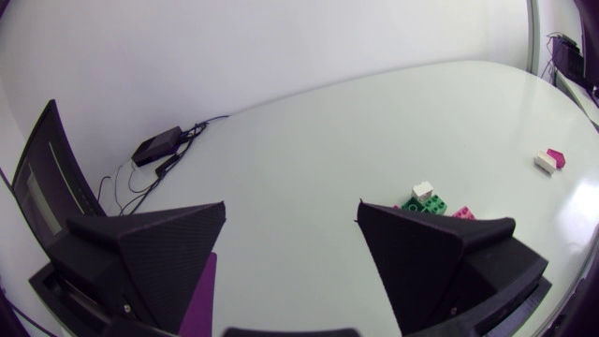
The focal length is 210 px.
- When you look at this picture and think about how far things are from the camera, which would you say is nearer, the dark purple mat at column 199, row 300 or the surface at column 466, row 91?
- the dark purple mat at column 199, row 300
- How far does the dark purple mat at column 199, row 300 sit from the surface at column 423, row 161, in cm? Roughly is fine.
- approximately 47 centimeters
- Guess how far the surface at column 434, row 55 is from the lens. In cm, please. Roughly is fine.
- approximately 65 centimeters
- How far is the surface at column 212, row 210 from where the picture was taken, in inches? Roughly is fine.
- approximately 4 inches
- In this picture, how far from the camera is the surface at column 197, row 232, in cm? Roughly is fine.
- approximately 8 centimeters
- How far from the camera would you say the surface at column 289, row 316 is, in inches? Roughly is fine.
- approximately 9 inches
